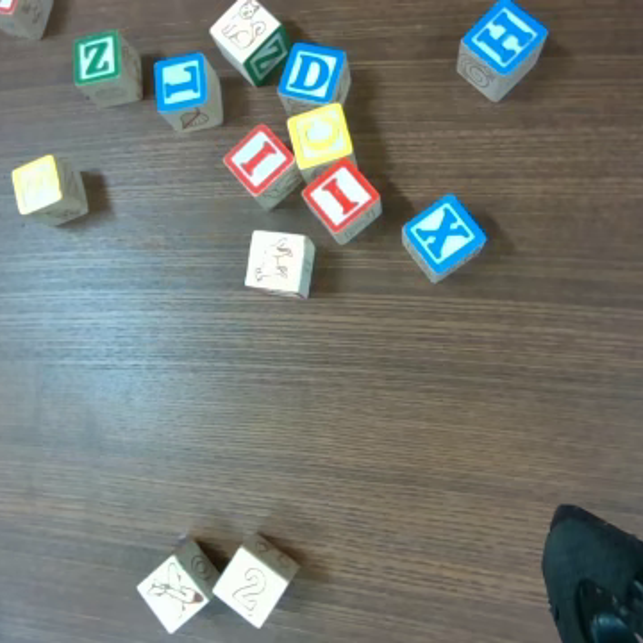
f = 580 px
To grab the cream wooden letter cube at (261,570) from the side while staying clear of the blue-lettered cube at (499,52), approach from its left or right side, camera's view?
Options: right | left
left
In a 180-degree rotated copy of this photo, is the gripper to the left of the blue-faced cube at (443,238)?
Options: yes | no
no
Answer false or true: the blue-faced cube at (443,238) is to the right of the cream wooden letter cube at (261,570).
Options: true | false
true
Is the right half of the image free of the airplane cube at (190,99)?
Options: no | yes
yes
Which way, right or left, would the blue-lettered cube at (499,52) travel in the picture if someone kicked it straight at the airplane cube at (190,99)?
Options: right | left
left
